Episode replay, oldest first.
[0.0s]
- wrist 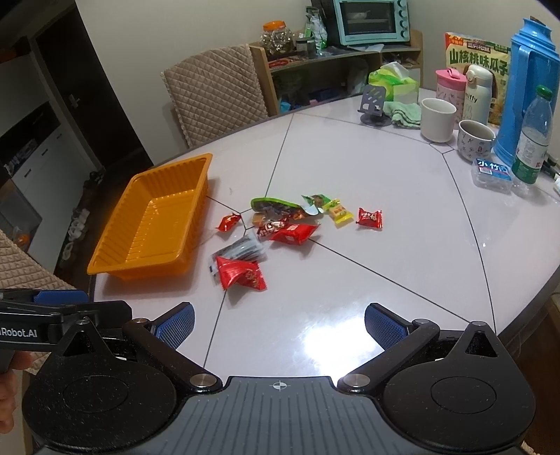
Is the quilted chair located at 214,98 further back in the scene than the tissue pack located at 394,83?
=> yep
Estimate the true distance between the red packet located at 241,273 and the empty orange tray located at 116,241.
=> around 29.7 cm
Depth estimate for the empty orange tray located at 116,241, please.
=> around 44.6 cm
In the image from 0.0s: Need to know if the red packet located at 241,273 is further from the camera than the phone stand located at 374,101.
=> nope
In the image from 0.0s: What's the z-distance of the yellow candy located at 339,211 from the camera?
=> around 40.8 cm
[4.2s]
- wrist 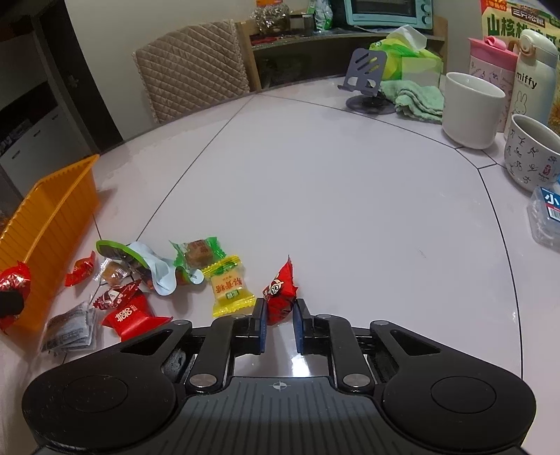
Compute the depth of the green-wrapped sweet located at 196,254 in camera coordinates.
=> around 20.3 cm
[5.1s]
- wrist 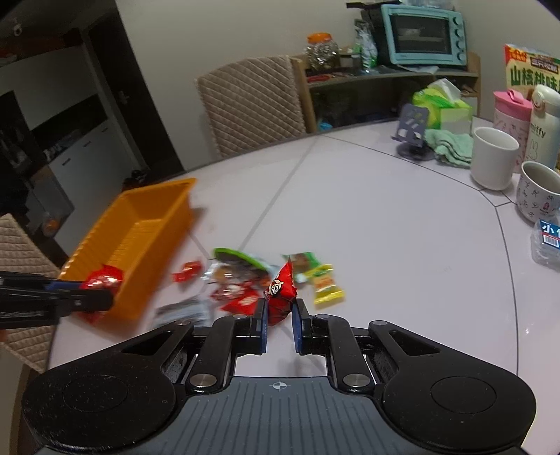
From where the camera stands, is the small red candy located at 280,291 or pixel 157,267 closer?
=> the small red candy located at 280,291
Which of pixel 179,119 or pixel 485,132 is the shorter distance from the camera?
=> pixel 485,132
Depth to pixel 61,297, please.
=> around 13.9 cm
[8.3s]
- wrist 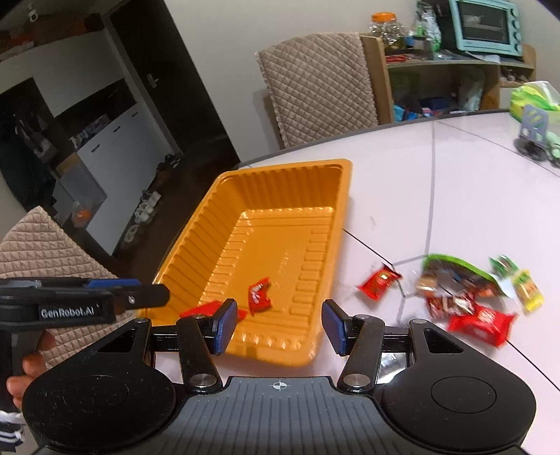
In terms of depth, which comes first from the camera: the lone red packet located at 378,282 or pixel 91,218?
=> the lone red packet located at 378,282
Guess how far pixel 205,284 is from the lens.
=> around 35.0 cm
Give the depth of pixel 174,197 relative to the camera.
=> around 221.3 cm
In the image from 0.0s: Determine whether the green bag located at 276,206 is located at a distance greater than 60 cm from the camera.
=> nope
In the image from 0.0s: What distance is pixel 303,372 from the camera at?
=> around 28.0 cm
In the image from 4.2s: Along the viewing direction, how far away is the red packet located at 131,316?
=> around 16.0 cm
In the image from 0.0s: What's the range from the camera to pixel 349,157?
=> around 50.9 cm
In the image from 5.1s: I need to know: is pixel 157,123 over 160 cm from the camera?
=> yep
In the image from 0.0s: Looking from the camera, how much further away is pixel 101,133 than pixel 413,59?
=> around 130.2 cm
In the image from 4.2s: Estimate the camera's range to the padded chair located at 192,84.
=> around 88.4 cm
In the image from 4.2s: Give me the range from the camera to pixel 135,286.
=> around 19.2 cm
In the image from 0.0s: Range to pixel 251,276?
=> around 35.1 cm
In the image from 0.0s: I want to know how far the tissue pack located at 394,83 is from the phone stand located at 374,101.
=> around 12.9 cm
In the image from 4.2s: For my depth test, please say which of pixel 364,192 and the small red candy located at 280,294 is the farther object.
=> pixel 364,192
